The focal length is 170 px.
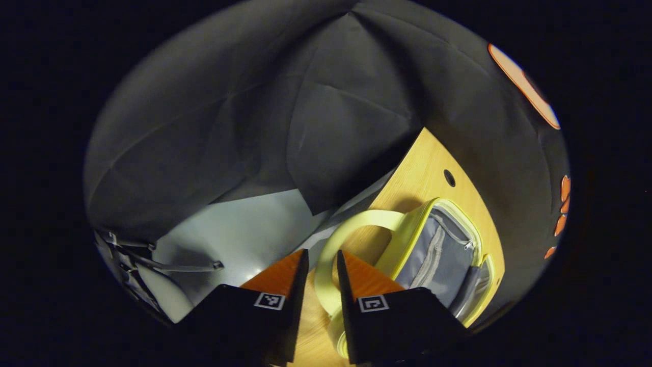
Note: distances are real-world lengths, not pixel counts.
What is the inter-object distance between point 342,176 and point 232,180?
47.5 cm

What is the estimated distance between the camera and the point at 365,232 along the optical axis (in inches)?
7.74

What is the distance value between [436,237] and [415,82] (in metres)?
0.46

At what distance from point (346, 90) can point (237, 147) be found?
0.41m

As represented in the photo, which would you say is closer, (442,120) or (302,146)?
(442,120)

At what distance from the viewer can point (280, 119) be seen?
18.70 inches

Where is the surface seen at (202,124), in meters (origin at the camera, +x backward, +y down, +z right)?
(-0.314, -0.185, -0.323)

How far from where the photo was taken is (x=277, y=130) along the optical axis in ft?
1.68

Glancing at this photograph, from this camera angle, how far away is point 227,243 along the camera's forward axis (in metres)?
0.74

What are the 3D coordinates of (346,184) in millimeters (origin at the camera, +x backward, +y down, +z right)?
(-749, -9, 99)

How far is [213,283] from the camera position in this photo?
23.07 inches

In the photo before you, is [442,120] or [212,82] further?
[442,120]

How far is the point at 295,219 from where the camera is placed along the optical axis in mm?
926

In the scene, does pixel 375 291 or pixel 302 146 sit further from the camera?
pixel 302 146

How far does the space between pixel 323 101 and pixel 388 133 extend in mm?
259

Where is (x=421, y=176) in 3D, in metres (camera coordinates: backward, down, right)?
(-0.305, -0.023, 0.207)

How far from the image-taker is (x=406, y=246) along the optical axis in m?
0.14

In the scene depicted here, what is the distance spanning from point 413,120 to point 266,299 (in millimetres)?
597

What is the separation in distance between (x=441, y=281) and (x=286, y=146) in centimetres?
65.2

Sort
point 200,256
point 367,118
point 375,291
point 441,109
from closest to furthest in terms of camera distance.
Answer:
point 375,291 < point 441,109 < point 367,118 < point 200,256

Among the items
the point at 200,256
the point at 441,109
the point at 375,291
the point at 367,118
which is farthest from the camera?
the point at 200,256

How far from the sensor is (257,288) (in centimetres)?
7.5

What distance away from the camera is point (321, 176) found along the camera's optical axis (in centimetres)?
69.1
